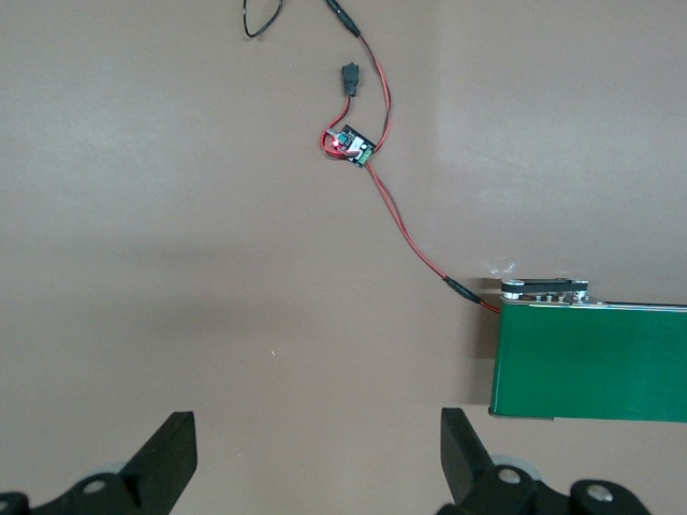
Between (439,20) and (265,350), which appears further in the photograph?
(265,350)

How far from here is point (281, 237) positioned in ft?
1.869

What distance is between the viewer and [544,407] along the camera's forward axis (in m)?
0.533

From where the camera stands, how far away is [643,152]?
0.547 meters

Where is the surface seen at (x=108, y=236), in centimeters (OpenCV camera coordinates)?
(-32.8, -3.5, 57.0)

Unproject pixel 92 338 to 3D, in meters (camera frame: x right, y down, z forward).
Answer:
(-0.366, 0.110, 0.594)

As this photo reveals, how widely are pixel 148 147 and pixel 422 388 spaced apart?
1.660 ft

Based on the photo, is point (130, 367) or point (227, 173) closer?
point (227, 173)

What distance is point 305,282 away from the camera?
1.903ft

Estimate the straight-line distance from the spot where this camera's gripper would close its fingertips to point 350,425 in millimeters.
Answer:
485

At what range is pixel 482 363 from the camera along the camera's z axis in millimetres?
597

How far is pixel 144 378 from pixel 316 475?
0.294m

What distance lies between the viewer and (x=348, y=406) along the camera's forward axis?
0.610m

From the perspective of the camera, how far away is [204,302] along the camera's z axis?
58.5 cm

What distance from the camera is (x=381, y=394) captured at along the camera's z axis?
23.88 inches

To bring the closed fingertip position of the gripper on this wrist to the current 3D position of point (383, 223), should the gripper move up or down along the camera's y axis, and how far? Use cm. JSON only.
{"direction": "up", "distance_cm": 11.4}

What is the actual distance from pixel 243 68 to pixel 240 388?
0.442 m

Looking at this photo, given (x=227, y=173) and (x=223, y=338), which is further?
(x=223, y=338)

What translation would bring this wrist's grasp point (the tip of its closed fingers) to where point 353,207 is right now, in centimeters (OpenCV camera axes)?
(2.0, -13.6, 39.8)

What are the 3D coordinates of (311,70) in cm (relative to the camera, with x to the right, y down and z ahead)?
(-4.5, -24.7, 53.3)

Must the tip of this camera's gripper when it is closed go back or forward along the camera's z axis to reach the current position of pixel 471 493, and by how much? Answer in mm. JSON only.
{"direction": "back", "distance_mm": 61}

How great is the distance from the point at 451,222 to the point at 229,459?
0.480m

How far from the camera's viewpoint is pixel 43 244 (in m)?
0.571

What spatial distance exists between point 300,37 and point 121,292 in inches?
16.61

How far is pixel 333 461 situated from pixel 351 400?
0.103 meters
